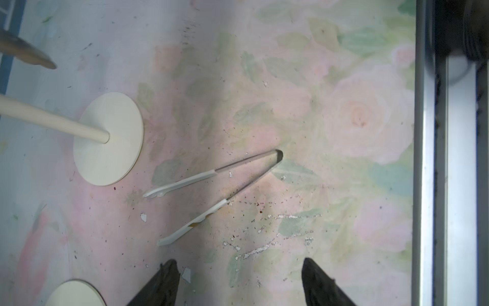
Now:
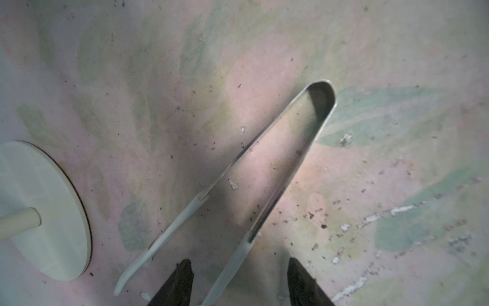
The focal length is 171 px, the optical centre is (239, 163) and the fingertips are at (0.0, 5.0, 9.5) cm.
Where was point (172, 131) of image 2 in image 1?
[215, 137]
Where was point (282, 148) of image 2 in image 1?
[259, 169]
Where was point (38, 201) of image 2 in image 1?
[114, 131]
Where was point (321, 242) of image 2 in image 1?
[256, 219]
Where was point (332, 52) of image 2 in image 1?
[290, 144]
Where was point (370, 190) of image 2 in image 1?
[284, 203]
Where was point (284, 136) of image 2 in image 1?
[262, 165]
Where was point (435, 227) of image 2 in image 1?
[302, 230]
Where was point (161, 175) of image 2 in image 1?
[198, 153]
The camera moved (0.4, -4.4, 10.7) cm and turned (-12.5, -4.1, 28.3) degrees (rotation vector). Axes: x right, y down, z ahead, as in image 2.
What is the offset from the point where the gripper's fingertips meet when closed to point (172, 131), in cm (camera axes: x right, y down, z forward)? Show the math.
Same point in image 1: (215, 137)
Lens distortion: small
Without the rotation = (215, 137) rotated by (12.5, 4.1, -28.3) degrees = (207, 111)
Parallax in x = 207 - 172 = 35 px
Pixels from centre = 207 - 239 = -32 px
Depth = (focal length * move right - pixels from centre * move ahead) / parallax = (171 * 0.4 - (-32) * 10.7) / 35 = (68.4 - (-342.4)) / 35 = 410.8 / 35 = 11.7 cm
Right of the camera = (x - centre x) * depth / focal length = (172 - 239) * 11.7 / 171 = -4.6 cm
Down from the camera = (y - centre y) * depth / focal length = (131 - 163) * 11.7 / 171 = -2.2 cm
From the fingertips = (right, down, depth) - fingertips = (-4.6, -2.2, 11.7) - (0.0, 5.0, 9.5) = (-4.6, -7.2, 2.2) cm
Between the fingers? no
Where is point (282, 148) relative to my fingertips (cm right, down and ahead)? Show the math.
Same point in image 1: (259, 169)
Lens distortion: small, but non-square pixels can throw off triangulation
Depth by eye: about 9.2 cm
Right of the camera = (x - centre x) * depth / focal length = (282 - 239) * 9.2 / 171 = 2.3 cm
Down from the camera = (y - centre y) * depth / focal length = (148 - 163) * 9.2 / 171 = -0.8 cm
From the fingertips = (right, down, depth) - fingertips = (2.3, -0.8, 9.2) - (0.0, 5.0, 9.5) = (2.3, -5.8, -0.3) cm
Between the fingers? no
